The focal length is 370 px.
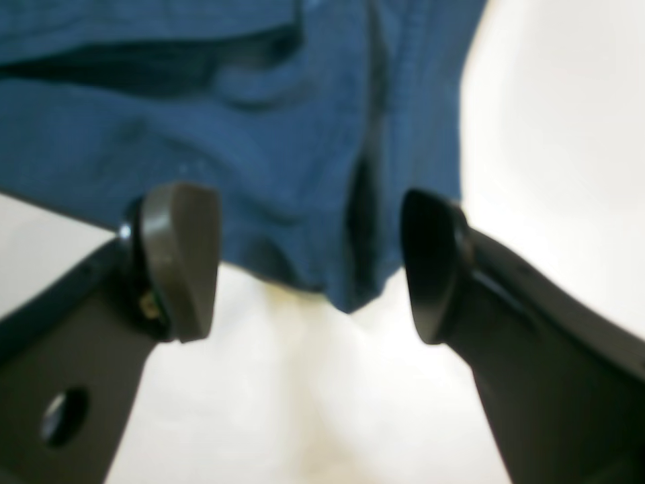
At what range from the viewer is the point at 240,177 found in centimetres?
13.2

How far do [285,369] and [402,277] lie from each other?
0.06 metres

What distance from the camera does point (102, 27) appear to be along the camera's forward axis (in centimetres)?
12.7

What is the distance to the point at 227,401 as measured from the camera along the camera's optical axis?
0.16 meters

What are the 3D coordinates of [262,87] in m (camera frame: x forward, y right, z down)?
(0.136, -0.023, -0.058)

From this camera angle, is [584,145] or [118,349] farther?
[584,145]

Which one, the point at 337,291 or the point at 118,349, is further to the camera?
the point at 337,291

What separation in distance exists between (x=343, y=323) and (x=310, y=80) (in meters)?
0.10

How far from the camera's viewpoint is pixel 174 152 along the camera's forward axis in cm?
13.3

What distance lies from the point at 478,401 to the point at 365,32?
153mm

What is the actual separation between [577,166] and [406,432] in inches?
5.07

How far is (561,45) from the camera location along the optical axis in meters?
0.14

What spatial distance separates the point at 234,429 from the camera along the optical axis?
158 millimetres

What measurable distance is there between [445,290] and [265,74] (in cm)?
10.2

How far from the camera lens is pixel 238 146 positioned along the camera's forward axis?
13.7 centimetres

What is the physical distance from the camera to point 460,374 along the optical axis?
0.16 metres

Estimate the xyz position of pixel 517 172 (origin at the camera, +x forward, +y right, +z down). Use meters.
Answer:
(0.145, 0.075, -0.027)

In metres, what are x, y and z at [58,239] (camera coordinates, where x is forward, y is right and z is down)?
(0.144, -0.107, -0.001)

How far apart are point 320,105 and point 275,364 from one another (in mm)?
106

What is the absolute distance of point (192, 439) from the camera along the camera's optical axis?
0.16m

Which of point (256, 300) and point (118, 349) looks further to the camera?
point (256, 300)
